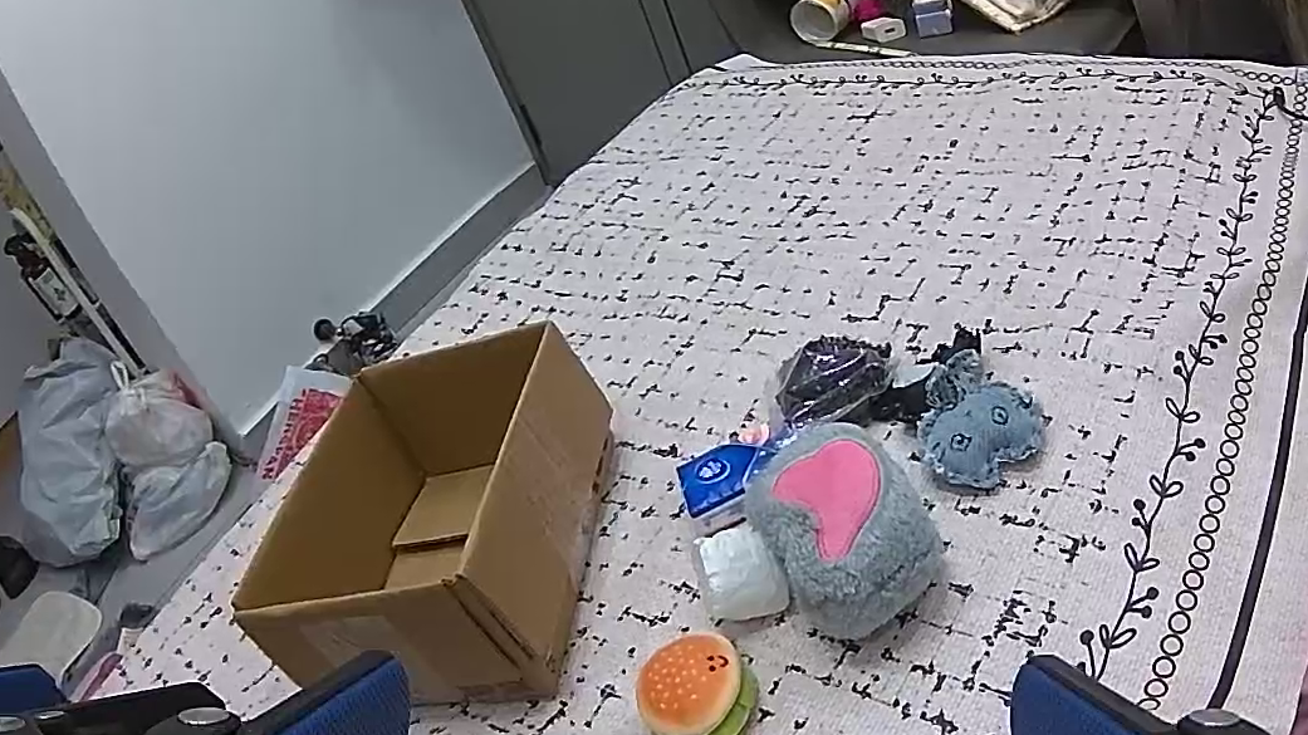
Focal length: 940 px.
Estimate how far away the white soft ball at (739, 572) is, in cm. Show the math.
True size ≈ 4.6 cm
Opposite edges: (724, 529), (755, 619)
Apparent size = √((755 − 724)² + (619 − 529)²) = 95 px
Depth = focal length × true size ÷ apparent size = 940 × 4.6 ÷ 95 = 45.5 cm
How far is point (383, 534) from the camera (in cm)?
59.0
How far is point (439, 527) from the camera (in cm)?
59.6
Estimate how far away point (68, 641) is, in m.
1.434
